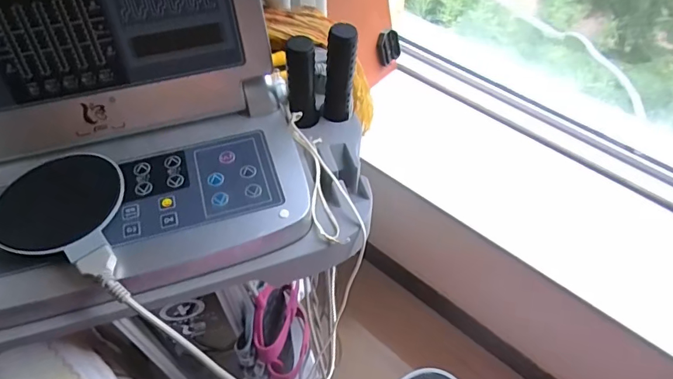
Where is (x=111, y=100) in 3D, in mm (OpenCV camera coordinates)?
(-212, -84, 432)

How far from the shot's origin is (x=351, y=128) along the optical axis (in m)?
0.512

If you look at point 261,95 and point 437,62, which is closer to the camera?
point 261,95

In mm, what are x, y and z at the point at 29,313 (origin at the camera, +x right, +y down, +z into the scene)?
(-249, 100, 371)

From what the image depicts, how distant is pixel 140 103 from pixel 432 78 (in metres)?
0.762

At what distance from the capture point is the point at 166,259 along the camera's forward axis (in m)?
0.388

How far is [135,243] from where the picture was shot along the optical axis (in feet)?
1.276

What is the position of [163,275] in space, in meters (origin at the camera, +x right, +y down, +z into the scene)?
(-0.145, 0.072, 0.384)

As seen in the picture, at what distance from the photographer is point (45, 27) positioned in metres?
0.388

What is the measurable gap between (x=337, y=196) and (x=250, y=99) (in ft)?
0.446

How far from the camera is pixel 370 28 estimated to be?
3.077 feet

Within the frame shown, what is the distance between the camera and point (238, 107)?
0.469 metres

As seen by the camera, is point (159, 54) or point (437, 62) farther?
point (437, 62)

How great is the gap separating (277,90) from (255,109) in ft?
0.107

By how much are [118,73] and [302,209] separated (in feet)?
0.698

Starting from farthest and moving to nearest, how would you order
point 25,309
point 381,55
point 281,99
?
point 381,55 → point 281,99 → point 25,309

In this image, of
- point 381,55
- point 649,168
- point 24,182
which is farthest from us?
point 381,55

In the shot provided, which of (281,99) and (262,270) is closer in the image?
(262,270)

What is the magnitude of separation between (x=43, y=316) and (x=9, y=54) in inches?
8.81

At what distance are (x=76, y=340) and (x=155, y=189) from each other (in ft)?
1.206

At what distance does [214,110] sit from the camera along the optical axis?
0.464m

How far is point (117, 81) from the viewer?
1.398ft

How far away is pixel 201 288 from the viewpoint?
0.399 metres
